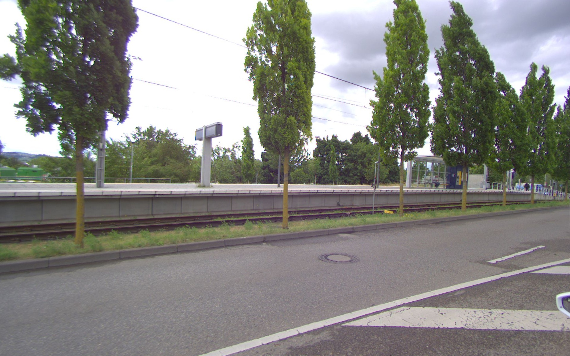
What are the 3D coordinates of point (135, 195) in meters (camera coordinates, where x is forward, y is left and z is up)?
(11.52, 5.96, -0.57)

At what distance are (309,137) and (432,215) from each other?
5.89 meters

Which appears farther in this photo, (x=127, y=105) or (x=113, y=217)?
(x=113, y=217)

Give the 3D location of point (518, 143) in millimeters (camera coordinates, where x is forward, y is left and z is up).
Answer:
(18207, -14423, 2191)

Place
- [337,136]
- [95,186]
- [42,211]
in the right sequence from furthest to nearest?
[337,136] > [95,186] > [42,211]

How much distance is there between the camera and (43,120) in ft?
18.9

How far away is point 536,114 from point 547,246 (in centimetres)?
1977

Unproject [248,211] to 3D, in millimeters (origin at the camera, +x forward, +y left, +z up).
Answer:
(13408, 1782, -1376)

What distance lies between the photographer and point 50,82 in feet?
18.9

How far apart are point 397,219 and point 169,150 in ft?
145

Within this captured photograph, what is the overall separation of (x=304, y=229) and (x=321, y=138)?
47.5m

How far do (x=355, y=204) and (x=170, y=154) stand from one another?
37.5m

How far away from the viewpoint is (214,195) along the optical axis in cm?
1391

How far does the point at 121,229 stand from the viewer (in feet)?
30.3

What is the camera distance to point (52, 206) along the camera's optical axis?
10.6 meters

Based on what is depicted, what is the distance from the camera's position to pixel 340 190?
1763cm

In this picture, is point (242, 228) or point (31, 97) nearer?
point (31, 97)

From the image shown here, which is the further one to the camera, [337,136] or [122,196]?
[337,136]

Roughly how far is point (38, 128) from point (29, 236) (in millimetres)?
3931

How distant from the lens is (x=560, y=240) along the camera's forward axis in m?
7.56

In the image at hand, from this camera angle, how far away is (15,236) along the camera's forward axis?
789 centimetres

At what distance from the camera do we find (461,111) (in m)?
14.5

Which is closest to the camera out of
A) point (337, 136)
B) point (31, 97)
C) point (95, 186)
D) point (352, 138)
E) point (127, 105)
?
point (31, 97)
